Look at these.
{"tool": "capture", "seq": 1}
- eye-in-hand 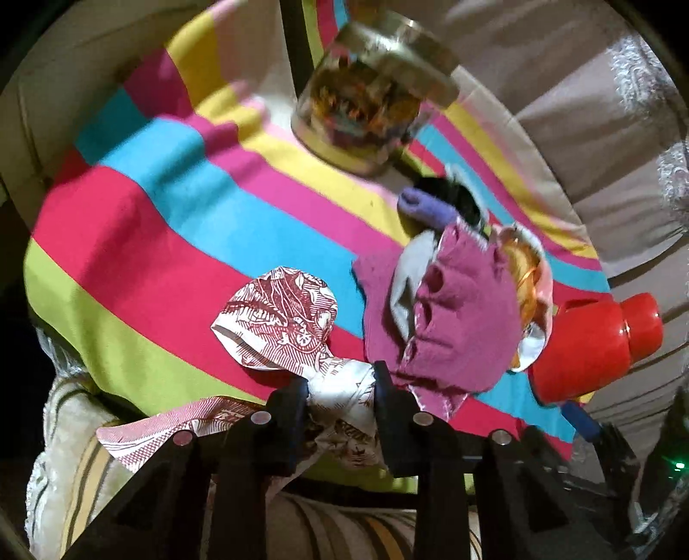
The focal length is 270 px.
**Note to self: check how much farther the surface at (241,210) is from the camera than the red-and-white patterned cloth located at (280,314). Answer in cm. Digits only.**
6.1

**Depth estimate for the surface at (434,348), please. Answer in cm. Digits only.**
14.6

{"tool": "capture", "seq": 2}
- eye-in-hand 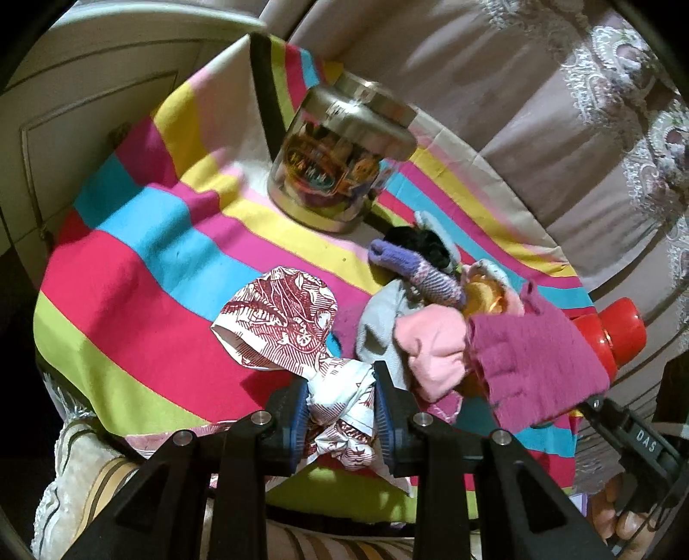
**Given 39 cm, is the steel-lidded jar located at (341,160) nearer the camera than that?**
yes

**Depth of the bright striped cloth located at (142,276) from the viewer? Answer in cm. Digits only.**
14.3

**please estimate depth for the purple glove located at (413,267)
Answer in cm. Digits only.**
26.0

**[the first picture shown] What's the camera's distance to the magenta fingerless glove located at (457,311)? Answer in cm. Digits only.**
15.6

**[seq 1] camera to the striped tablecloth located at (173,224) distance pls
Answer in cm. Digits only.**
13.9

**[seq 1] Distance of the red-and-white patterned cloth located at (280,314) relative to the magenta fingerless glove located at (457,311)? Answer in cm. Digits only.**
10.9

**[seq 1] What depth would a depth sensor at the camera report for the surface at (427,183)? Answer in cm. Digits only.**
27.9

